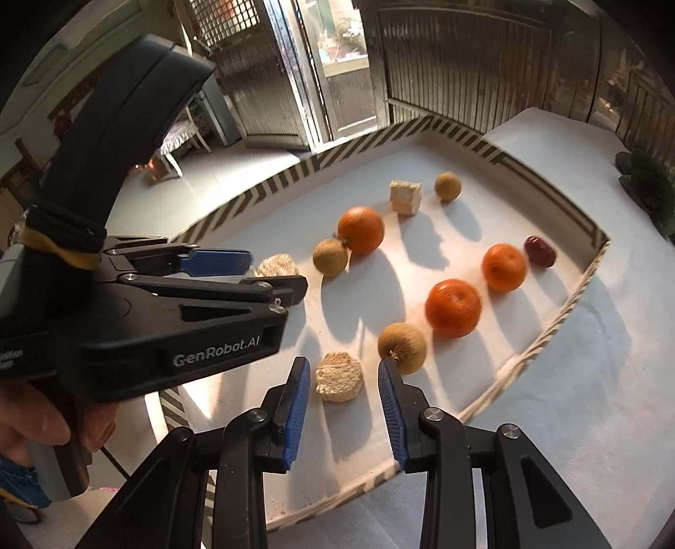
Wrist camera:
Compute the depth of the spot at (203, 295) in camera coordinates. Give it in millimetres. 87 millimetres.
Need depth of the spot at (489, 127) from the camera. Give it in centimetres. 55.0 centimetres.
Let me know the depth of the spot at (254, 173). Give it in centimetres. 168.2 centimetres.
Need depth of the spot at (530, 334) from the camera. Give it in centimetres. 13.5 centimetres.
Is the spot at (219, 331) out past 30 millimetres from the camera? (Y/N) Y.
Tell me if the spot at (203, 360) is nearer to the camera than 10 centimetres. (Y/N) Y.
